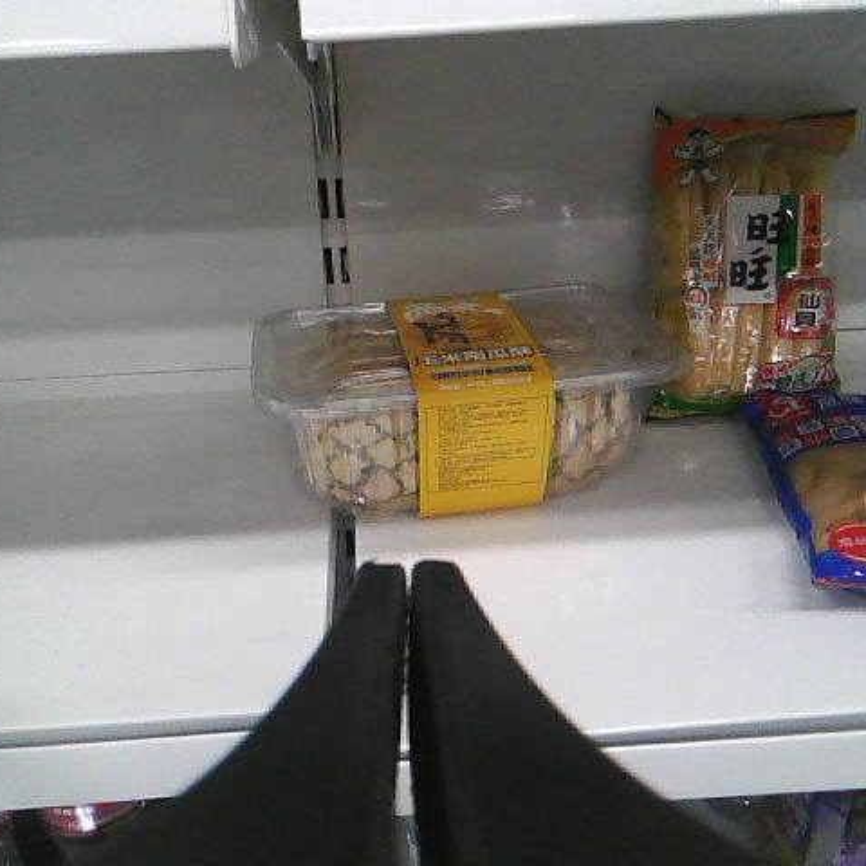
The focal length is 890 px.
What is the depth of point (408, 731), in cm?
10.7
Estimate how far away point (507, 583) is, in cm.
45.9
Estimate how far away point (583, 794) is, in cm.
6.7
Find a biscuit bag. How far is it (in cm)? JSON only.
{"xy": [744, 289], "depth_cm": 59.0}
